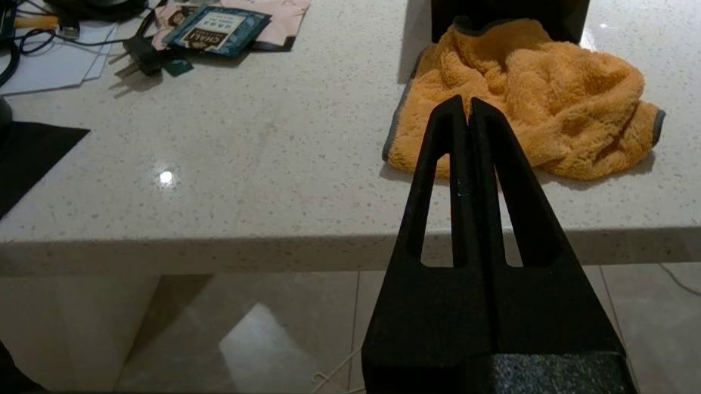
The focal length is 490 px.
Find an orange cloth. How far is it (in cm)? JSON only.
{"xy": [562, 88], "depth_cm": 35.2}
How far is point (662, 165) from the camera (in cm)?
33.3
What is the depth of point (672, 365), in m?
1.08
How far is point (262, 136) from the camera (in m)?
0.36
